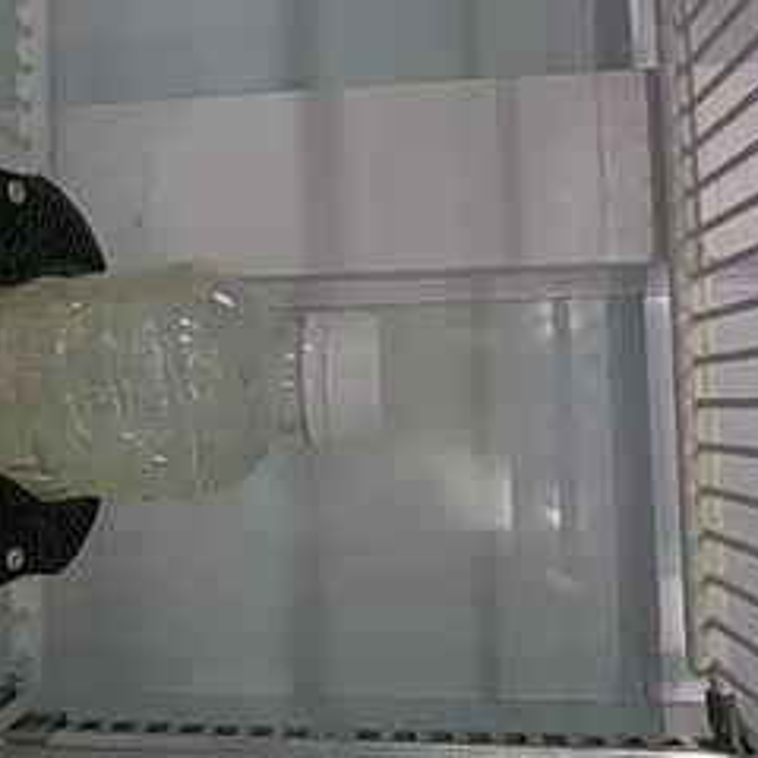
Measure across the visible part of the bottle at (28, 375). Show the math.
Actual span ≈ 4.5 cm
Endpoints: (28, 285), (28, 487)
Apparent span = 487 - 285 = 202 px
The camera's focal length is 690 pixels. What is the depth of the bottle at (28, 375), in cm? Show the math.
Depth = focal length * actual span / apparent span = 690 * 4.5 / 202 = 15.4 cm
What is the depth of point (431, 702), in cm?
30.1
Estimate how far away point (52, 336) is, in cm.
14.6
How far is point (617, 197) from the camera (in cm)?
28.6
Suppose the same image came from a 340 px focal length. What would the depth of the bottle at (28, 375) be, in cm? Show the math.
Depth = focal length * actual span / apparent span = 340 * 4.5 / 202 = 7.6 cm
